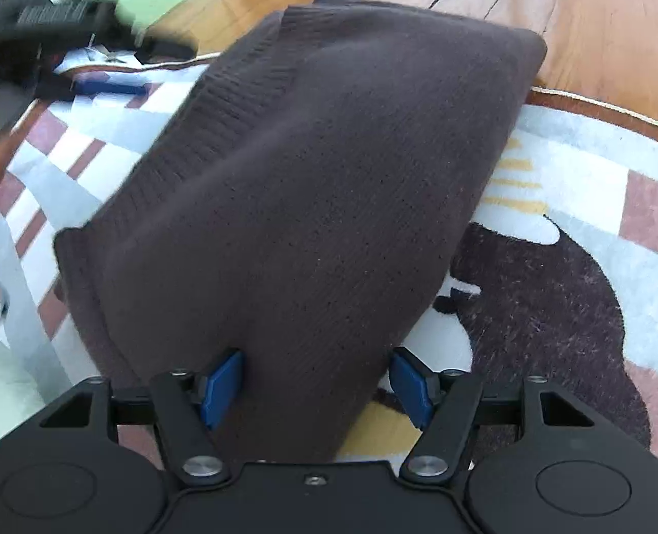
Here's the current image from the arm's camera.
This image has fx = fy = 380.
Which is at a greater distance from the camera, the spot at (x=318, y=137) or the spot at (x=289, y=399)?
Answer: spot at (x=318, y=137)
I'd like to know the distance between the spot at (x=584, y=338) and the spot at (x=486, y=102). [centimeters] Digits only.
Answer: 12
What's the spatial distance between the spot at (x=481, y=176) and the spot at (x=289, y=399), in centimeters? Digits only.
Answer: 13
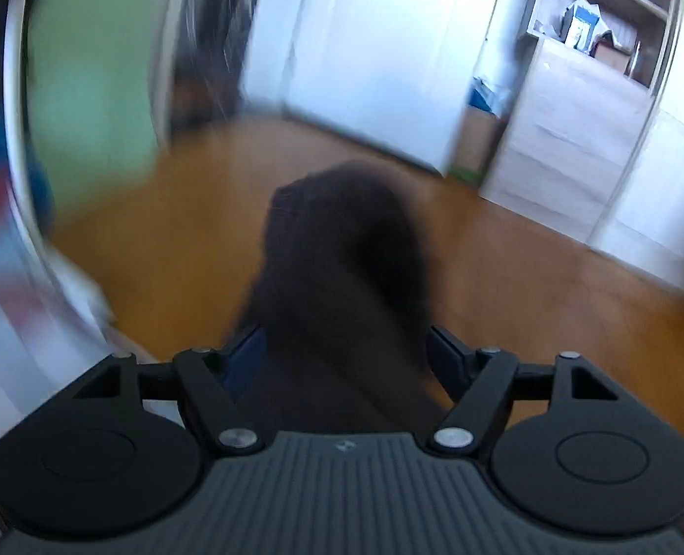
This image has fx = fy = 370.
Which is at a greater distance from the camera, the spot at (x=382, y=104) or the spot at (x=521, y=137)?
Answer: spot at (x=382, y=104)
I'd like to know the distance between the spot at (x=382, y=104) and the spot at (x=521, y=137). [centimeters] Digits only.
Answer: 56
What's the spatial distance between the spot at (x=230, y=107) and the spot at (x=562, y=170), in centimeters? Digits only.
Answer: 139
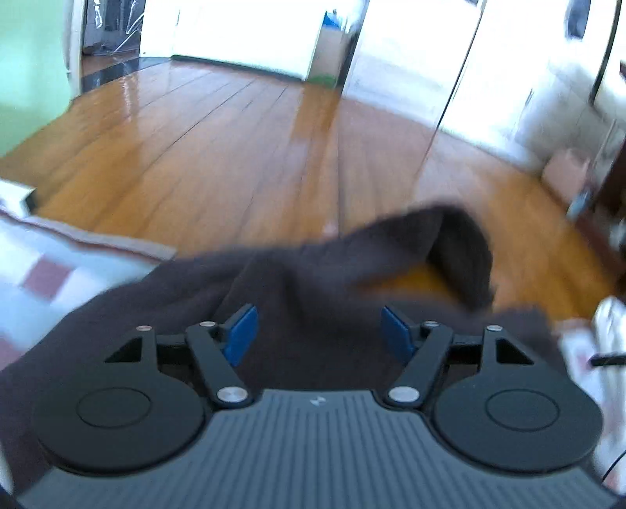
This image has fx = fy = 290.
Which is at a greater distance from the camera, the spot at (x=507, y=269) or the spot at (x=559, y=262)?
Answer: spot at (x=559, y=262)
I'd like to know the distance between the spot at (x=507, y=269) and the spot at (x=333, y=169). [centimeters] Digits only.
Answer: 42
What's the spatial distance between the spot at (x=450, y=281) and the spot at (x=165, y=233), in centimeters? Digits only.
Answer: 41
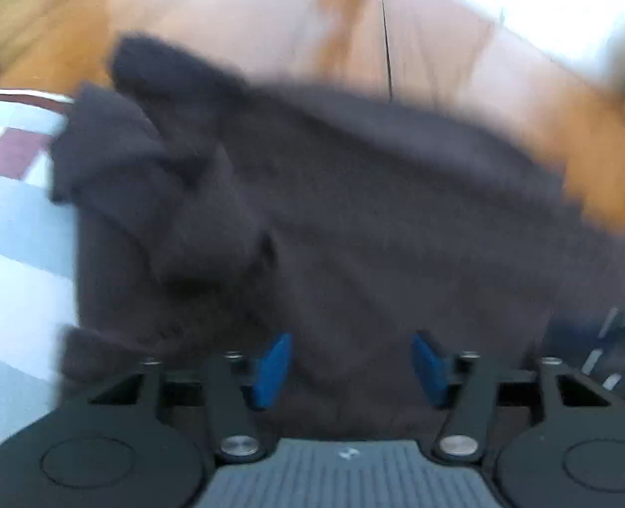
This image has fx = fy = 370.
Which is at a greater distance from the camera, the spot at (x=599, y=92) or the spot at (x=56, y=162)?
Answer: spot at (x=599, y=92)
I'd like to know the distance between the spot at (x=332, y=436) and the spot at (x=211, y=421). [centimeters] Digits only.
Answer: 16
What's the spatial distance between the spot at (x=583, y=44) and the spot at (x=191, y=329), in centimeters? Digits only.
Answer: 156
